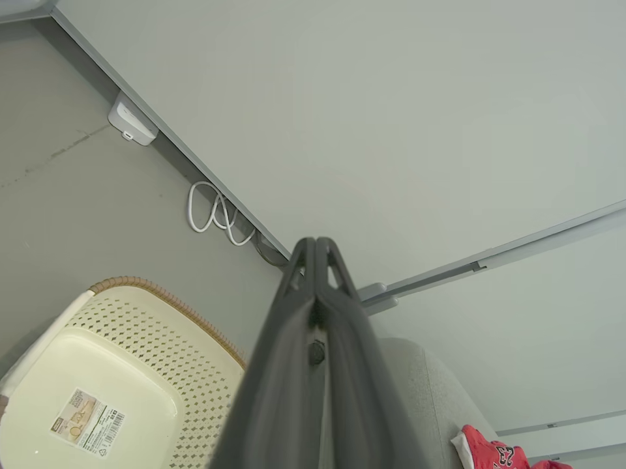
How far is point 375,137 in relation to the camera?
628mm

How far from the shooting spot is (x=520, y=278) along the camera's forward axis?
83.6cm

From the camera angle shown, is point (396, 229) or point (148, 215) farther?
point (396, 229)

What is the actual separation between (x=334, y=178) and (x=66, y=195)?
487 mm

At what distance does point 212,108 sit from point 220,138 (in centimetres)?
6.2

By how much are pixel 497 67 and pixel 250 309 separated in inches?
27.77

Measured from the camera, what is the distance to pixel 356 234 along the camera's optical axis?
0.796 meters

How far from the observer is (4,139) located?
1.529ft

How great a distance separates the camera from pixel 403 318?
1006 mm

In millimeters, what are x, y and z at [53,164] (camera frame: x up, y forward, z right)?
(115, 515, -425)

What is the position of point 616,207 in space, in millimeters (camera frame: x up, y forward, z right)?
(60, 665, 679)

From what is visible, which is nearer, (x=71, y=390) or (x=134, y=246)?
(x=71, y=390)

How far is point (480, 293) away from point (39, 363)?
0.956 meters

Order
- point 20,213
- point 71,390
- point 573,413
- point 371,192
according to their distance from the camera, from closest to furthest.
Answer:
point 71,390 → point 20,213 → point 371,192 → point 573,413

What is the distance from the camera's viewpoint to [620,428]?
1.163 meters

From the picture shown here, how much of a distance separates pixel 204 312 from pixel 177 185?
0.969 ft

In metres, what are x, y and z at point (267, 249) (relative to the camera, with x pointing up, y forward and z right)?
(-0.044, 0.907, -0.128)

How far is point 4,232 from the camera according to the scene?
0.426 m

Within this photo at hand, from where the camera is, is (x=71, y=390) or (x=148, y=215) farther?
(x=148, y=215)

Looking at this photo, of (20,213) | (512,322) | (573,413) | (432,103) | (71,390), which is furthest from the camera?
(573,413)

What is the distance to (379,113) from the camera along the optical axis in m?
0.597

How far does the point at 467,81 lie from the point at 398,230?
0.357 meters

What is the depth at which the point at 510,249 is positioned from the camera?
0.780 meters
